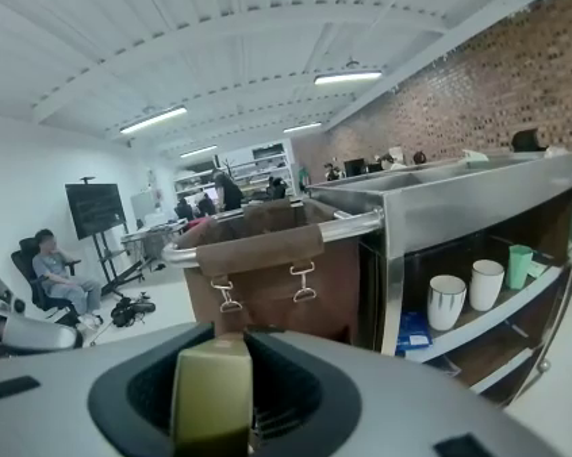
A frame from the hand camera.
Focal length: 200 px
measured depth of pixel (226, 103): 3.4 metres
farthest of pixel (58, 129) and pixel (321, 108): pixel (321, 108)
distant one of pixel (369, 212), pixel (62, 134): pixel (62, 134)
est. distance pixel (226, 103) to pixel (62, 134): 3.1 metres
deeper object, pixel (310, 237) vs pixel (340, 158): pixel (340, 158)
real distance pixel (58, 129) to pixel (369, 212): 4.2 metres
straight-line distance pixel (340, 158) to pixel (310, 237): 5.2 metres
